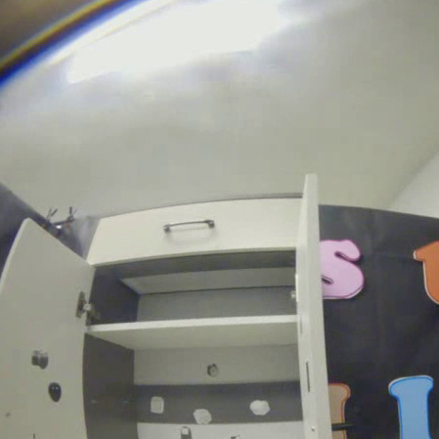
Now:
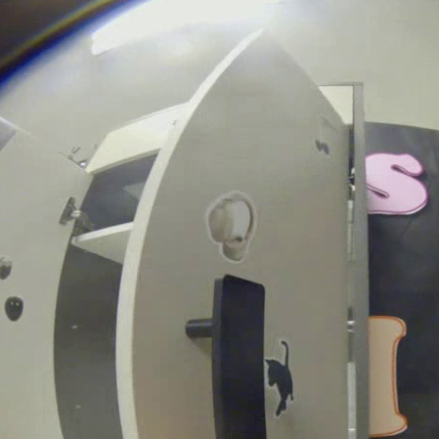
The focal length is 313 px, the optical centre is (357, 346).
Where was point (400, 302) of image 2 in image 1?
[344, 371]
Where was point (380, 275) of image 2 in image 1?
[330, 349]
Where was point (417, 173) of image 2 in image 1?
[355, 258]
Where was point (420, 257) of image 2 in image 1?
[359, 332]
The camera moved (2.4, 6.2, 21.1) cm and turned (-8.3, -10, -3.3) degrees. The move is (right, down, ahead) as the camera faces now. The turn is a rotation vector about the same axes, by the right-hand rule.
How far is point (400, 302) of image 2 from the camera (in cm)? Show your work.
Same point in image 1: (344, 371)
Lens distortion: too large to triangulate
Estimated depth ≈ 70.4 cm
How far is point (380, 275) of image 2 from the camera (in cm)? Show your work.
Same point in image 1: (330, 349)
Lens distortion: too large to triangulate
Estimated depth ≈ 69.4 cm
